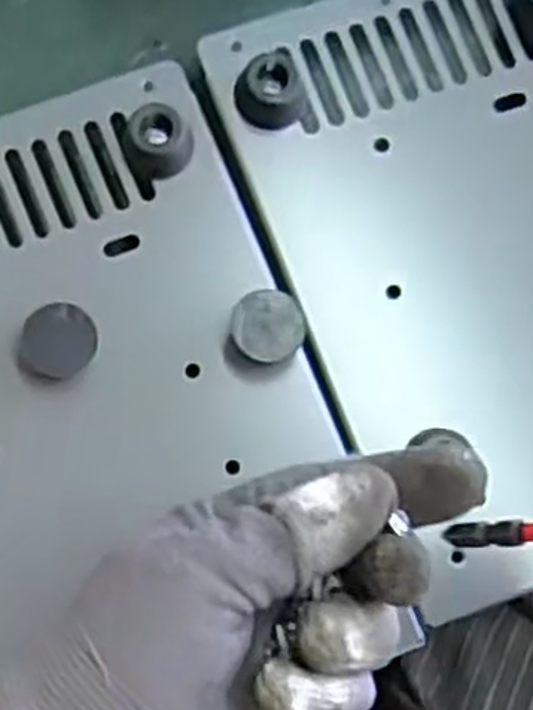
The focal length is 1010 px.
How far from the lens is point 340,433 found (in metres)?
0.35

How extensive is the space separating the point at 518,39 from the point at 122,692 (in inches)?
11.54

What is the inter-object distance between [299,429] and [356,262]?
6.7 centimetres

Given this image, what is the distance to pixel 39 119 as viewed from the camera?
38.5 centimetres

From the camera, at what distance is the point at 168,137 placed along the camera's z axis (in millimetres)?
377

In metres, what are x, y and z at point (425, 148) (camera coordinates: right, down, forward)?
(0.058, -0.074, 0.394)

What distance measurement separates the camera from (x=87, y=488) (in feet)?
1.13

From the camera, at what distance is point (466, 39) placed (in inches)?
16.04

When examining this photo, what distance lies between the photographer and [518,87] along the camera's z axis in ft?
1.32

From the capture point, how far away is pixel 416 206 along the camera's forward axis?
1.270 feet

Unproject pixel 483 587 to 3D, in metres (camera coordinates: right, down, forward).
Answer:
(0.075, 0.080, 0.342)

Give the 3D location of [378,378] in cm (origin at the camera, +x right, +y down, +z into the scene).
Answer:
(4.0, 0.9, 36.4)

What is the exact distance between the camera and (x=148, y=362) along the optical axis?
359 mm

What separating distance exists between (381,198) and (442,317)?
0.05m

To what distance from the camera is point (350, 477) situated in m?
0.26

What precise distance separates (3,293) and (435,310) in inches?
6.03
